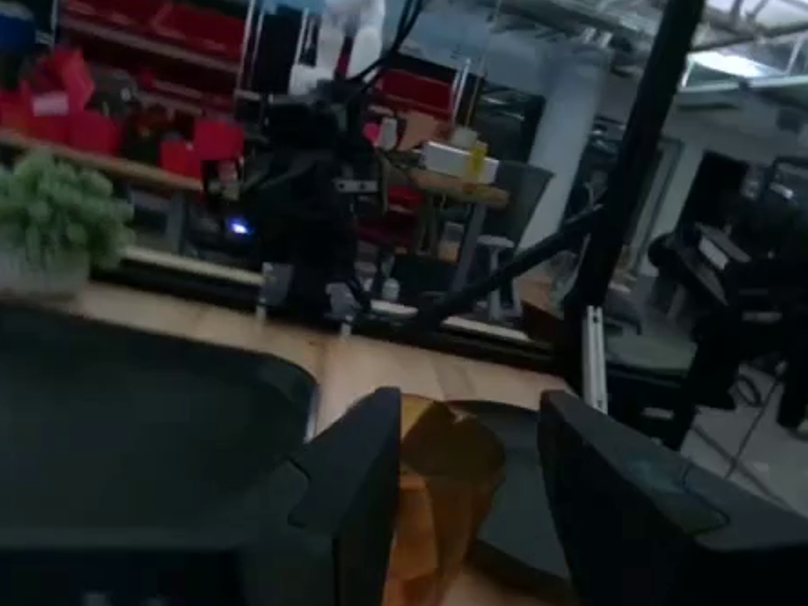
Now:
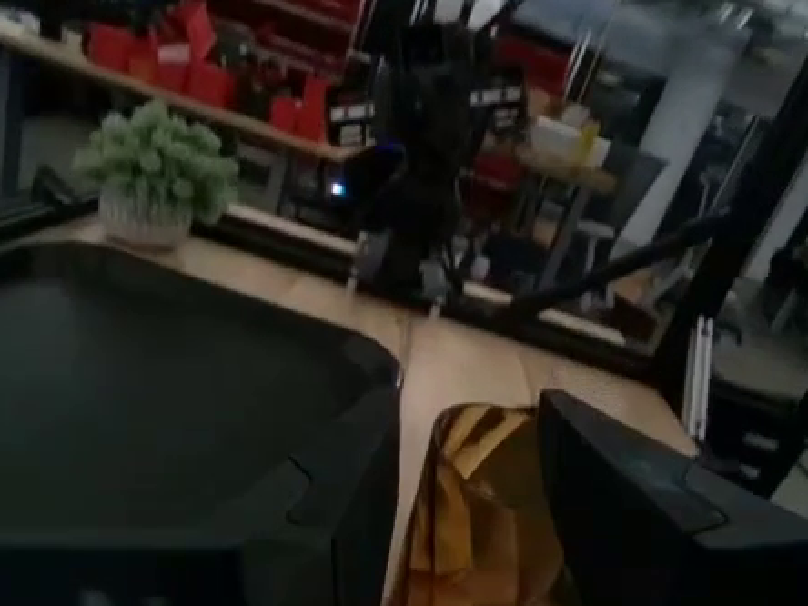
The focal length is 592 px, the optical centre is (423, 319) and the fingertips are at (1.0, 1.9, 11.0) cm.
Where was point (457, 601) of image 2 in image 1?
[393, 580]
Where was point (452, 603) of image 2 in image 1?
[391, 582]
